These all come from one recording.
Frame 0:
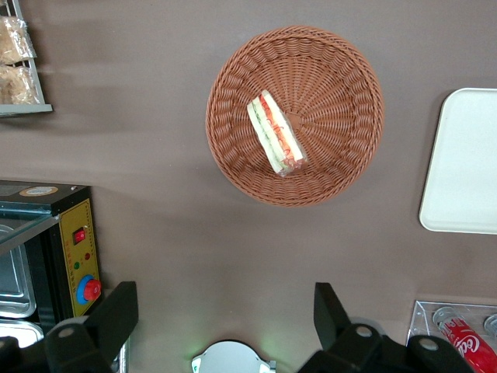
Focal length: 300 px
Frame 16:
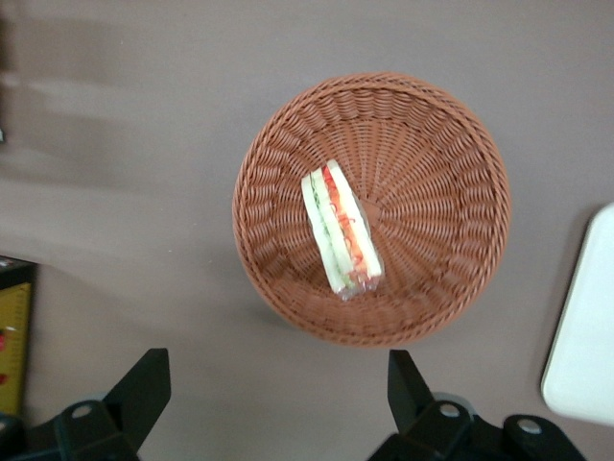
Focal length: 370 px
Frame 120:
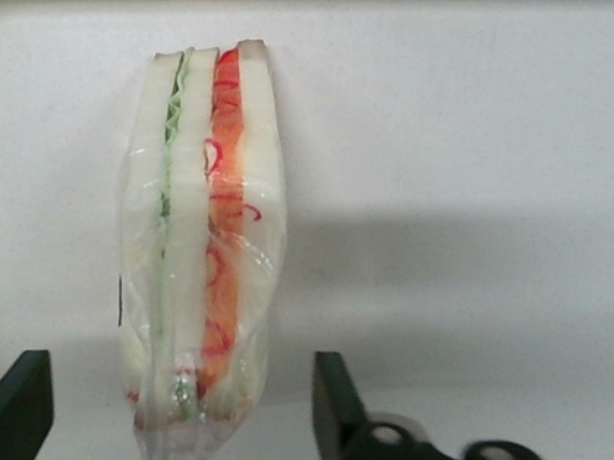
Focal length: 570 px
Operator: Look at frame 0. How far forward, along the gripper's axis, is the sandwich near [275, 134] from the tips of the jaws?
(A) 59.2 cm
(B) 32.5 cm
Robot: B
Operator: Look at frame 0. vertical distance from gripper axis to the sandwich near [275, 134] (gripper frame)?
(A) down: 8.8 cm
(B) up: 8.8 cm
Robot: B
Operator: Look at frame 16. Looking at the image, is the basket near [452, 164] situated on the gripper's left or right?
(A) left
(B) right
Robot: B
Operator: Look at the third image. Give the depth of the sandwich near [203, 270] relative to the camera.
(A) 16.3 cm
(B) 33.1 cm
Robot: A
